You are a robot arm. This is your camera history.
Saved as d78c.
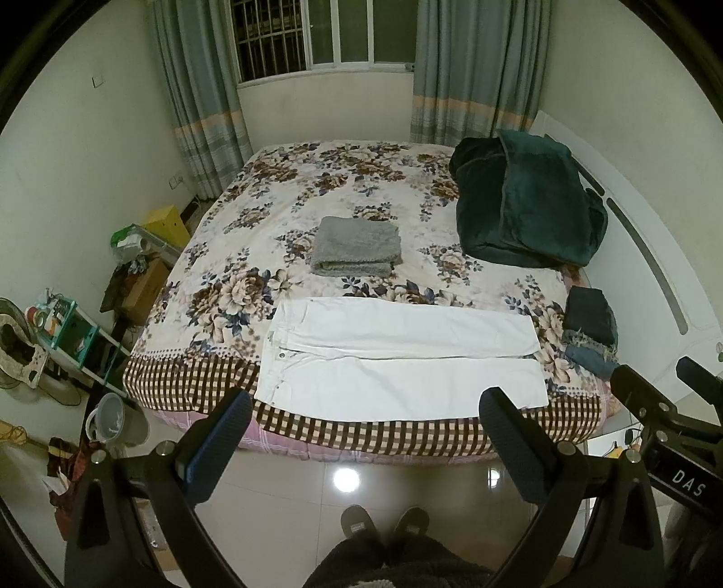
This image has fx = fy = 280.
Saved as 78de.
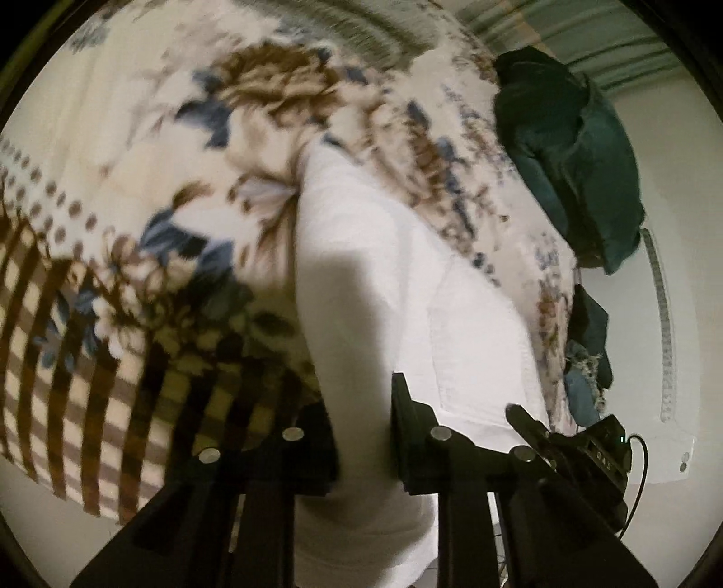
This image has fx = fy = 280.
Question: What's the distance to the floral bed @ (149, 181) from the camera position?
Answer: 127 mm

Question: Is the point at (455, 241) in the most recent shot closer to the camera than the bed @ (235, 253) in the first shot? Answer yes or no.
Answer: yes

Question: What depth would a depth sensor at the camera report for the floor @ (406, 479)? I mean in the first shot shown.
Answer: 1041 mm

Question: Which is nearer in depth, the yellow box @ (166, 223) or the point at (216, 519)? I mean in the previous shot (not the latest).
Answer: the point at (216, 519)

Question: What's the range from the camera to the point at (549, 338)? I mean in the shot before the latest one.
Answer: 742 mm

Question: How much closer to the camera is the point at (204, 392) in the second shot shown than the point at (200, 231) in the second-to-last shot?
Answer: 911 mm

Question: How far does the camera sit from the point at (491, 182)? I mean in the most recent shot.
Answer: 404 mm

